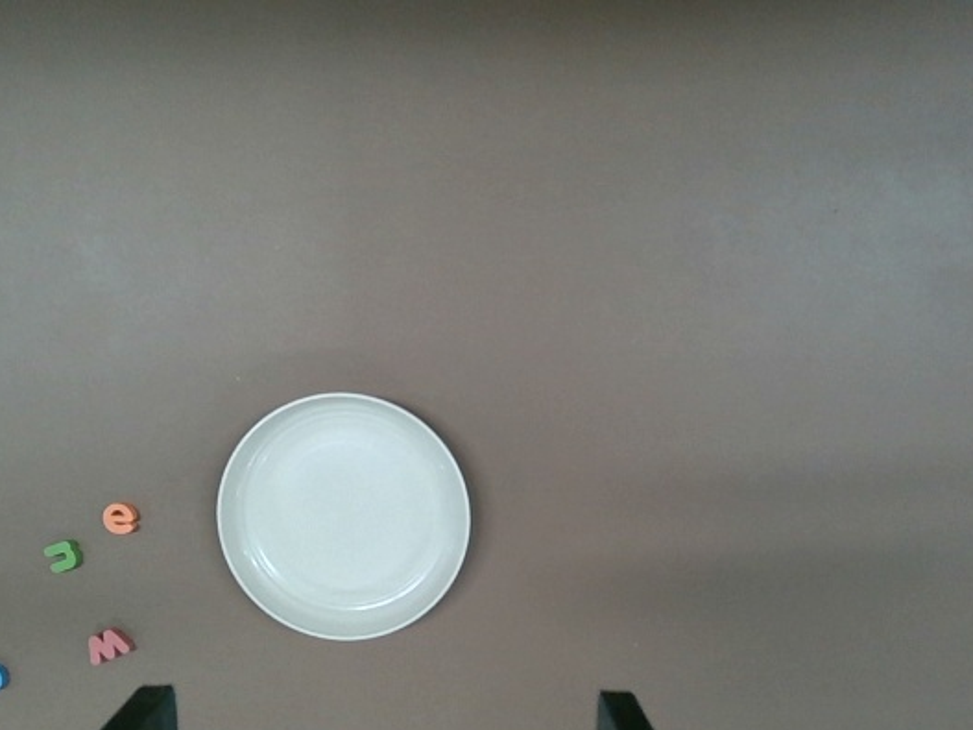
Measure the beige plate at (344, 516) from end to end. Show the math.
Real span ≈ 20.1 cm
Opposite edges: (216, 517), (471, 517)
Span in pixels = 471 - 216 = 255 px
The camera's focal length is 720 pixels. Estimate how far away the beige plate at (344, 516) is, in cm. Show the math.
Distance from the camera = focal length * real span / span in pixels = 720 * 20.1 / 255 = 56.8 cm
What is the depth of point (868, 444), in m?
0.562
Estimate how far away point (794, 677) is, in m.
0.590
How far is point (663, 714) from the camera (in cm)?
59.9
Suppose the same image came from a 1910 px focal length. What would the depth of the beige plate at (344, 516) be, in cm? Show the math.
Distance from the camera = focal length * real span / span in pixels = 1910 * 20.1 / 255 = 150.6 cm
